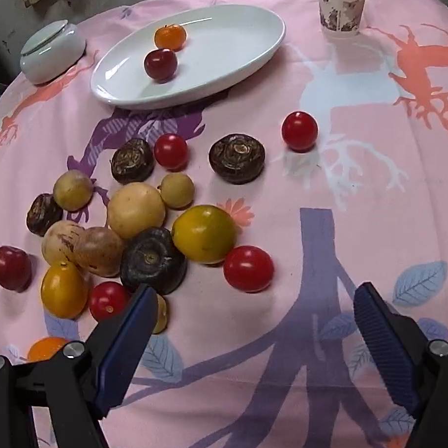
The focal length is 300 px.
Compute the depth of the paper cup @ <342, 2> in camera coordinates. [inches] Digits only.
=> 11.7
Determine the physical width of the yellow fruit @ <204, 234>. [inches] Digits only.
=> 1.5
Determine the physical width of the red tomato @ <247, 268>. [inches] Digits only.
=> 1.3
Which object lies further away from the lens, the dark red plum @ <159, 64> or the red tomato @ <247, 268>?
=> dark red plum
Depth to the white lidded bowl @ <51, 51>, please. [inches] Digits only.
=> 15.3
